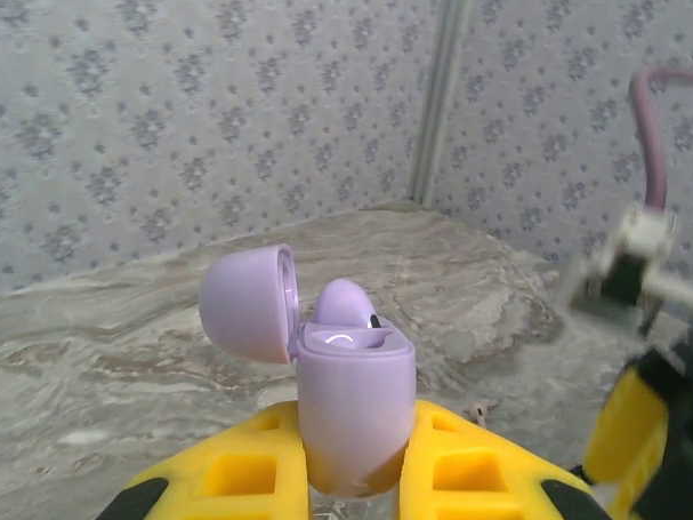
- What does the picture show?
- A gripper with yellow fingers holds an open lavender earbud case above a marbled surface in front of floral walls.
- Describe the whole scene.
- Yellow gripper fingers hold a small lavender earbud case with its lid open and one earbud visible inside. Behind it is a grey and brown marbled surface, with pale floral-patterned walls meeting in a corner. On the right, a blurry device with yellow and black parts and a pinkish-purple cable is partly in view.
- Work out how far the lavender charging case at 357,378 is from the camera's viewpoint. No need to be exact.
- Its depth is about 3 inches.
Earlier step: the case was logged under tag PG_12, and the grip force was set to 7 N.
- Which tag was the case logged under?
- PG_12
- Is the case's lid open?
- Yes, it's open.
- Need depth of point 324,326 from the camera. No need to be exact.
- Approximately 3 inches.
